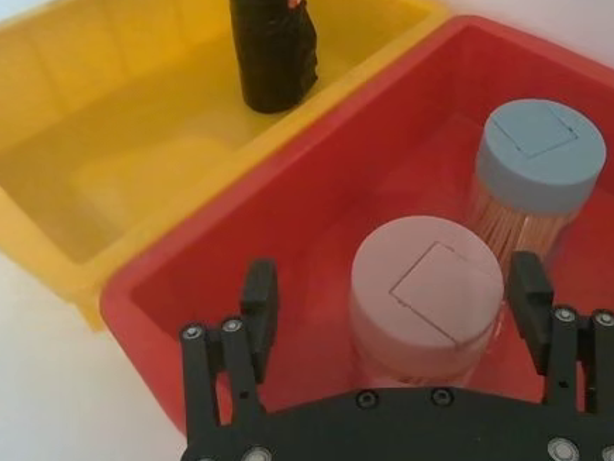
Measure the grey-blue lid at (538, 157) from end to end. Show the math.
True size ~ 4.7 cm
Opposite edges: (482, 142), (599, 173)
Apparent size = sqrt((599 - 482)**2 + (173 - 142)**2) = 121 px
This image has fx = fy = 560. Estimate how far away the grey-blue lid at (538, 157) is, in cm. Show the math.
Distance = focal length * true size / apparent size = 560 * 4.7 / 121 = 21.8 cm
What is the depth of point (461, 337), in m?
0.166
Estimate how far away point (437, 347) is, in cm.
16.5
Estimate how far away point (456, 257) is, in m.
0.185
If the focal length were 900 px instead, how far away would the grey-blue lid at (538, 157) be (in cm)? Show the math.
Distance = focal length * true size / apparent size = 900 * 4.7 / 121 = 35.0 cm
